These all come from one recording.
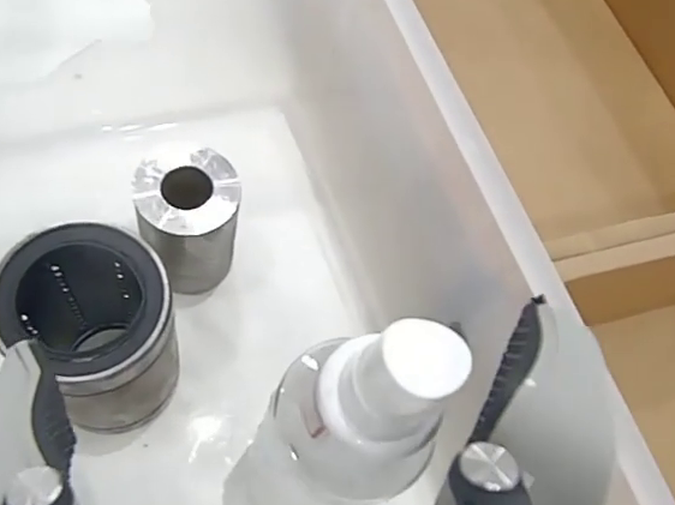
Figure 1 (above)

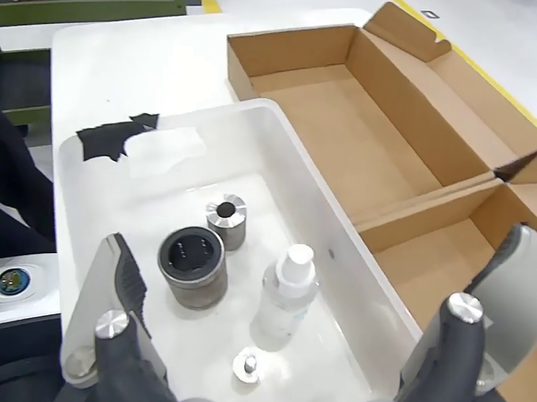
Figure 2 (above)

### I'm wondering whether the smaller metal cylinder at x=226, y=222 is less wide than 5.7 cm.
yes

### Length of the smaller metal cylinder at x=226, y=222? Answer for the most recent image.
around 5.4 cm

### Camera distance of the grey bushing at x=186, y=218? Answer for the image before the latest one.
Roughly 19.7 cm.

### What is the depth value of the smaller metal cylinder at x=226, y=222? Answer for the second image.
It's 29.3 cm away.

